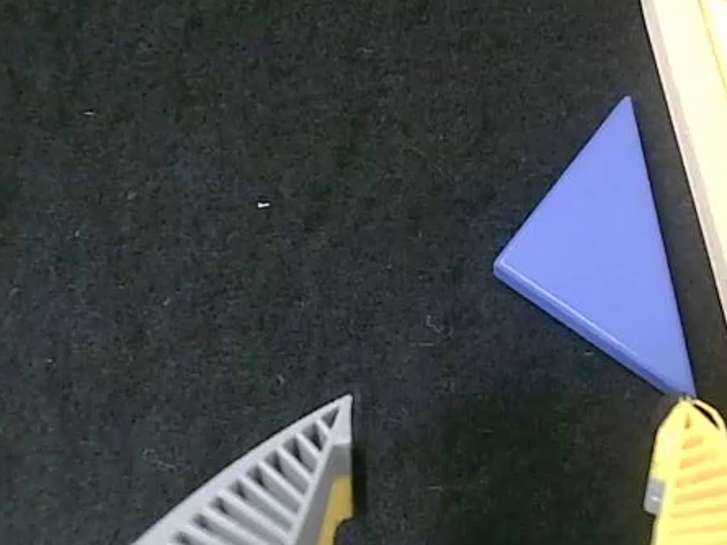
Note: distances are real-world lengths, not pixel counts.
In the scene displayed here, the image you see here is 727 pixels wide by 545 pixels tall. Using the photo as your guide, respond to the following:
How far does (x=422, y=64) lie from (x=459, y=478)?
95 millimetres

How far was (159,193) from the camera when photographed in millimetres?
179

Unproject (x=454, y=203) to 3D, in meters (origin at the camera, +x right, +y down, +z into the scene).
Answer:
(0.020, -0.015, 0.164)

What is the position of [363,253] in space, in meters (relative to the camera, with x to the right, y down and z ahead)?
(0.000, -0.004, 0.164)

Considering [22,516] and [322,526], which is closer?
[322,526]

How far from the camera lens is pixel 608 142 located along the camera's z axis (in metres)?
0.157

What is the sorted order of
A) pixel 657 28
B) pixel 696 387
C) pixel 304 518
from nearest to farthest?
1. pixel 304 518
2. pixel 696 387
3. pixel 657 28

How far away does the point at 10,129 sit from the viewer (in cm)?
19.3

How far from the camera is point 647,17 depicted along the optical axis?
0.166 meters

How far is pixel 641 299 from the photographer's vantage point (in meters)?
0.145

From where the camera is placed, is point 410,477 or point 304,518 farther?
point 410,477

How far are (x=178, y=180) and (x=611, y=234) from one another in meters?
0.100

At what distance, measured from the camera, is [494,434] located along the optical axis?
146 mm

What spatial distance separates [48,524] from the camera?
15.8 centimetres

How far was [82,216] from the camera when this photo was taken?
181 mm

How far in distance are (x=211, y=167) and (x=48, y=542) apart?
0.090m

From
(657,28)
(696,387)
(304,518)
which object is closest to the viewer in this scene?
(304,518)

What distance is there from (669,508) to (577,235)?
0.210 feet

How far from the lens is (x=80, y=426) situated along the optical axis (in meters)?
0.164

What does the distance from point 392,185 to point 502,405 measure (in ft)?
0.181

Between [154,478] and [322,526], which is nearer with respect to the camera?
[322,526]

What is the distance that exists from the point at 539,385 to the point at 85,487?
0.321 feet

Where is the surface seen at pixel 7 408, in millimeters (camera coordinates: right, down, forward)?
(-79, 30, 169)
